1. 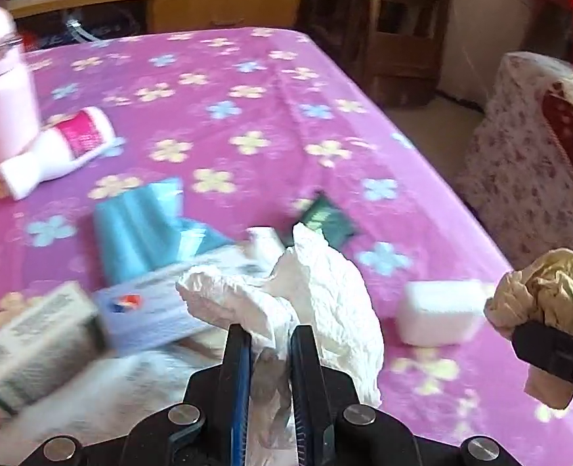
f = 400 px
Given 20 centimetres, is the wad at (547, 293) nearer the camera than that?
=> Yes.
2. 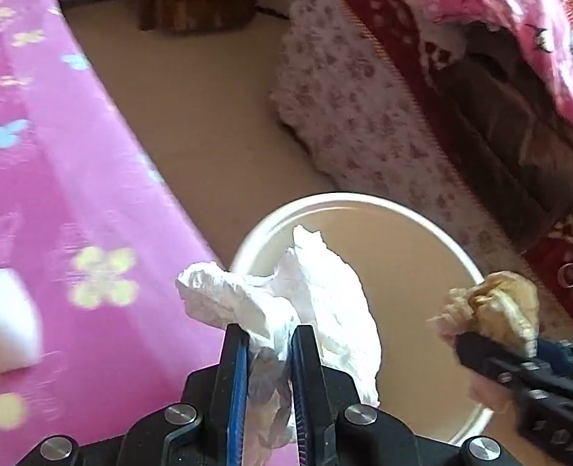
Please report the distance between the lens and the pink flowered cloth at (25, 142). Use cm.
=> I'd say 23.5 centimetres.
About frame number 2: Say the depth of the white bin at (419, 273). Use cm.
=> I'd estimate 43.1 centimetres.
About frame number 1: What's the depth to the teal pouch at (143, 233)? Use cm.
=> Its depth is about 28.1 centimetres.
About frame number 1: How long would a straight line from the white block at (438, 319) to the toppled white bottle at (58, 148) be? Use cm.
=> 34.0 centimetres or so.
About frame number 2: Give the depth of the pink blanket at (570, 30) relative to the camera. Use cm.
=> Close to 45.0 centimetres.
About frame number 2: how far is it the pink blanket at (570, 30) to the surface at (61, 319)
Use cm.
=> They're about 70.9 centimetres apart.
